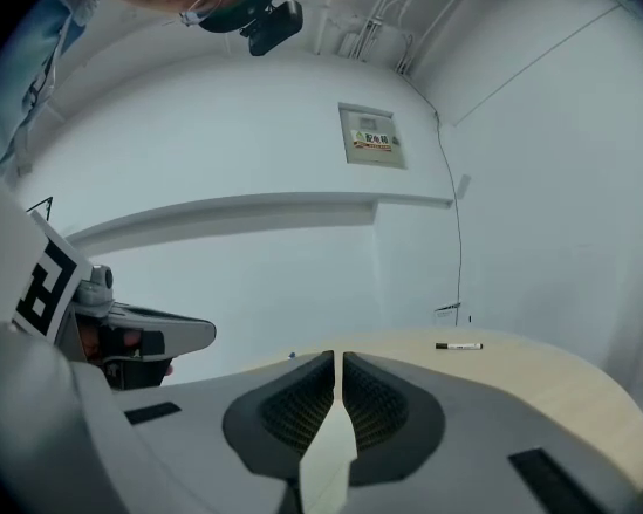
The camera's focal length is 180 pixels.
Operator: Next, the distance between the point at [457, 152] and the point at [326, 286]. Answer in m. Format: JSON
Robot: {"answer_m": 1.529}
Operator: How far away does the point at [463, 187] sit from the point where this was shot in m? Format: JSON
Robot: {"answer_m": 1.126}
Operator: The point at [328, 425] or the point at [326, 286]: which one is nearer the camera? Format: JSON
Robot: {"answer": "point at [328, 425]"}
